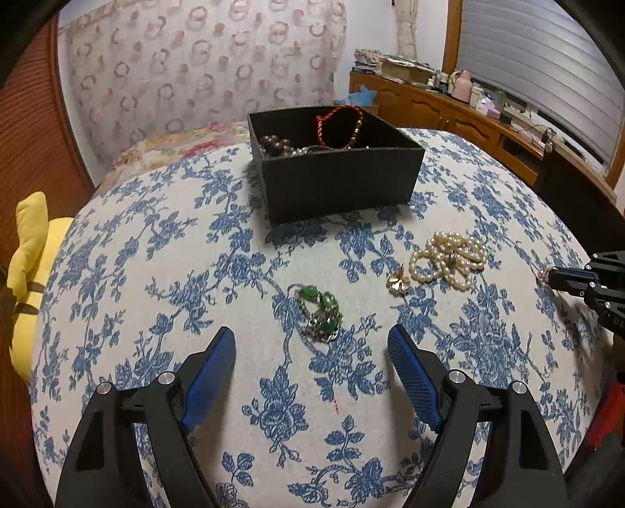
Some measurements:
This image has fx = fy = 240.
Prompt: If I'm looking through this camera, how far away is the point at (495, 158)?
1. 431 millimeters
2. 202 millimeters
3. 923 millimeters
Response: 3

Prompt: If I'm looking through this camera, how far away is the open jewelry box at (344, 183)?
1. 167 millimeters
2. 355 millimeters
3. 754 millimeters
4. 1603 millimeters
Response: 1

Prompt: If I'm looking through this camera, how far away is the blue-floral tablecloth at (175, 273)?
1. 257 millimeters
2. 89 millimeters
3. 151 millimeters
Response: 3

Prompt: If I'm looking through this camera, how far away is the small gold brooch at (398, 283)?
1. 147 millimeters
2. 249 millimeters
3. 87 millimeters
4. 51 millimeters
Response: 1

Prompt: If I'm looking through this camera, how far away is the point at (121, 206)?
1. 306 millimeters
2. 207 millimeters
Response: 2

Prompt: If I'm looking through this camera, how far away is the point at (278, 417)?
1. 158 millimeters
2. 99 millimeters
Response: 2

